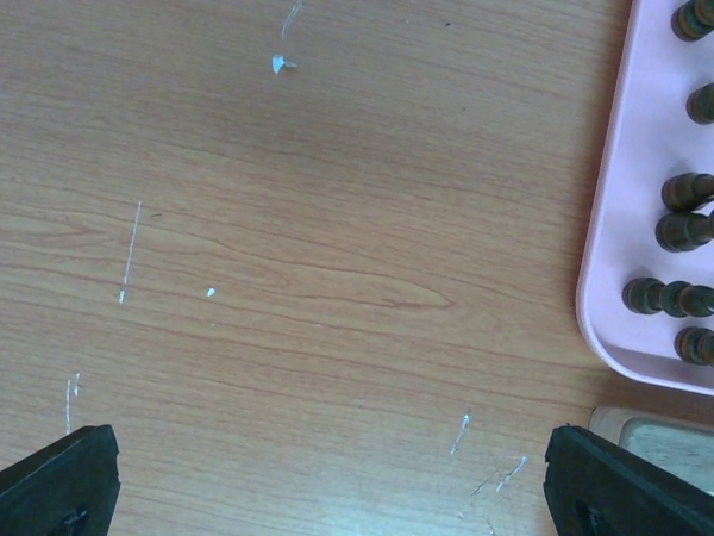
To aim the arm at the pink tray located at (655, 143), jog it 14.5 cm to the right and 4.3 cm up.
The approach depth from the fingertips to the pink tray is about 14.4 cm.
